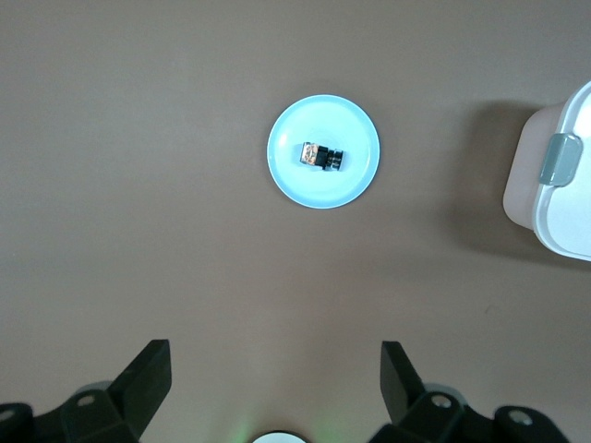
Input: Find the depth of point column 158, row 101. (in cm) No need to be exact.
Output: That's 60 centimeters.
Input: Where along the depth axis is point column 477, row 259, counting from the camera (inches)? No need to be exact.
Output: 25 inches from the camera.
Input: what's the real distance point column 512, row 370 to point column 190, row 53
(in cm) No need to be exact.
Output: Looks like 81 centimeters.
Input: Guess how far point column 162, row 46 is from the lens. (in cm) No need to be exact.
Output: 59 centimeters, roughly.
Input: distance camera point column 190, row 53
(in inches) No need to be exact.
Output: Roughly 23 inches.
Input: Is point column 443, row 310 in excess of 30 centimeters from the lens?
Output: yes
